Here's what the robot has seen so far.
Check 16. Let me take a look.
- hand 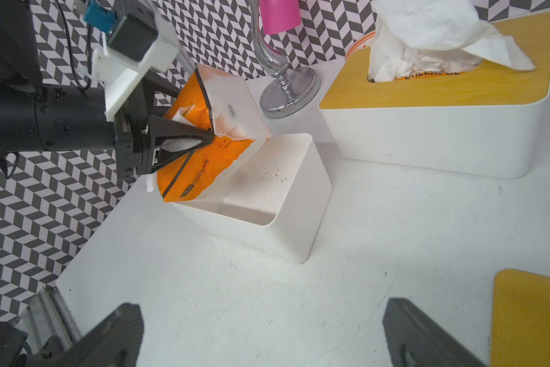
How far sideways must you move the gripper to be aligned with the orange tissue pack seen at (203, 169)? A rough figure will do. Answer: left 5cm
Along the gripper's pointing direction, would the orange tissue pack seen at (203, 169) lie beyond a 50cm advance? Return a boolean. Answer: false
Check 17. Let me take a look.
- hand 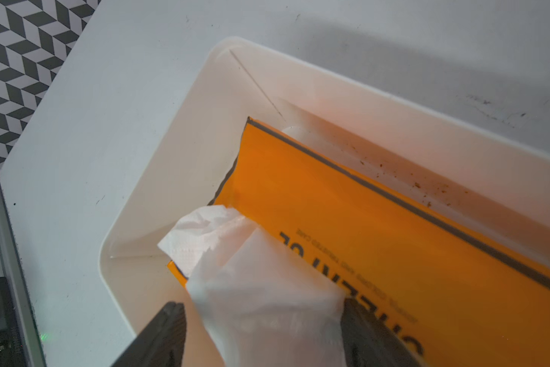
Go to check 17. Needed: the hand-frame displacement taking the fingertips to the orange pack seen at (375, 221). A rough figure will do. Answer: right 5cm / up 3cm / forward 1cm
